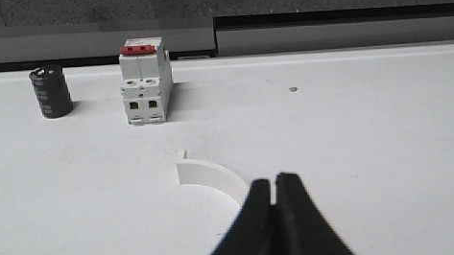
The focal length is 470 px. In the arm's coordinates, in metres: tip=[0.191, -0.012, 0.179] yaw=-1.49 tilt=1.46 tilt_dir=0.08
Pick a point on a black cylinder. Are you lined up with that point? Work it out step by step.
Black cylinder: pixel (48, 81)
Going straight down, the gripper lands: below the image
Offset right in the image ≈ -0.225 m
Offset up in the image ≈ 0.320 m
Image right, in the arm's axes = (cos(yaw), sin(yaw)) = (cos(-1.49), sin(-1.49)) = (0.081, -0.997)
Image up, in the arm's axes = (-sin(yaw), cos(yaw)) = (0.997, 0.081)
Move = offset right · image right + offset up · image up = -0.225 · (0.081, -0.997) + 0.320 · (0.997, 0.081) = (0.301, 0.250) m
New position = tip + move = (0.191, -0.012) + (0.301, 0.250) = (0.492, 0.238) m
Length of the move = √(0.301² + 0.250²) = 0.391 m
Lined up (within 0.02 m)? 0.391 ≥ 0.02, so no
